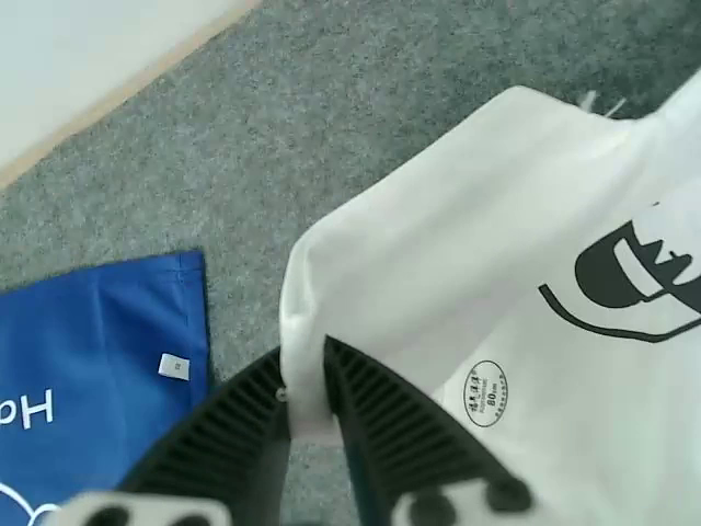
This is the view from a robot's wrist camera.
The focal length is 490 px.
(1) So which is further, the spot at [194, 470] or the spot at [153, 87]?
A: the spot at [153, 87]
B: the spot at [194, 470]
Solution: A
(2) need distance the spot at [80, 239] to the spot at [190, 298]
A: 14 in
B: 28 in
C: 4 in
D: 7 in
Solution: C
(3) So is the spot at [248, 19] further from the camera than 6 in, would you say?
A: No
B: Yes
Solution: B
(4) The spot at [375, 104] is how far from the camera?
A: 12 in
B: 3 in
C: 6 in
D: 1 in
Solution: A
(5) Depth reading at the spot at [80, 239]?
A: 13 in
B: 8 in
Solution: A
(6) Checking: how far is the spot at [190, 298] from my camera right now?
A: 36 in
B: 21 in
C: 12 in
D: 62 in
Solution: C
